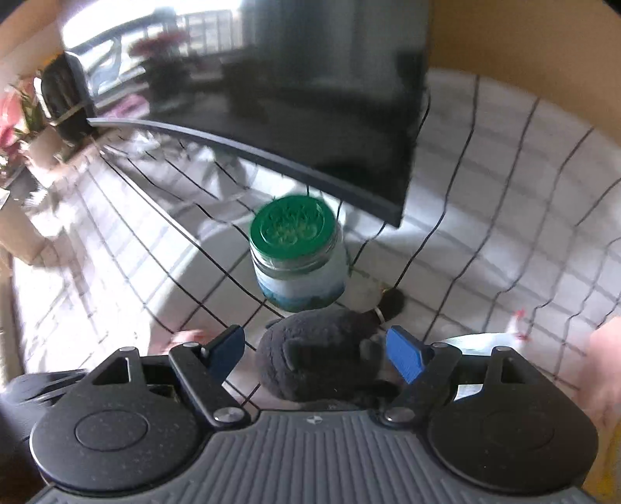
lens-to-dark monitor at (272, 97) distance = 180 mm
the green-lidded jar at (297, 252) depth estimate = 194 mm
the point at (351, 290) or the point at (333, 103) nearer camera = the point at (333, 103)
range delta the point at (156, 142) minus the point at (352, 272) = 121 mm
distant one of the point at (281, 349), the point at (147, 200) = the point at (147, 200)
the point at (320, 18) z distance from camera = 123 mm
